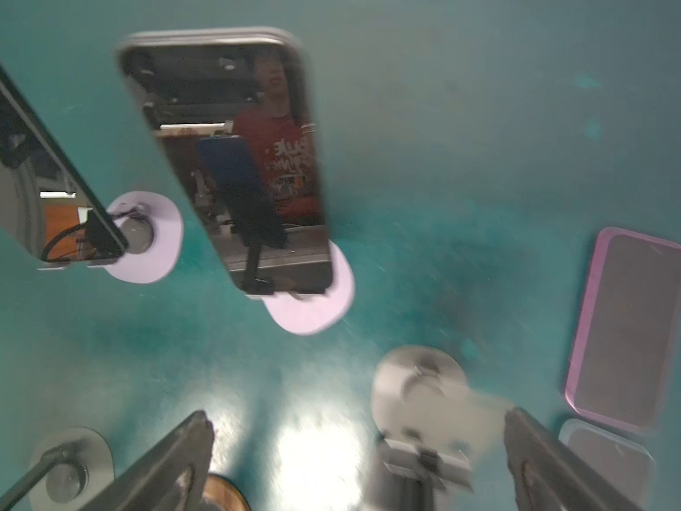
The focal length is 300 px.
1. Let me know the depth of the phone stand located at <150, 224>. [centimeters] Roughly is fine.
29 centimeters.
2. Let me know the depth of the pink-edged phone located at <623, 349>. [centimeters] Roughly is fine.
26 centimeters.
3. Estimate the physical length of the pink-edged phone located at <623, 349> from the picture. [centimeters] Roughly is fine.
16 centimeters.
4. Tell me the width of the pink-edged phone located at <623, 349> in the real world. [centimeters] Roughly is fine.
8 centimeters.
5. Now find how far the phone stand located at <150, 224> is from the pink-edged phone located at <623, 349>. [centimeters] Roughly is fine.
44 centimeters.
